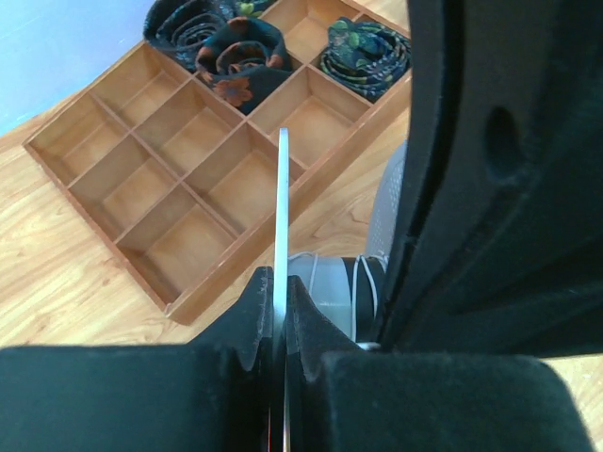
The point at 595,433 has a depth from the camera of 30 cm.
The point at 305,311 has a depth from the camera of 10 cm.
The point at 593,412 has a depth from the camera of 31 cm.
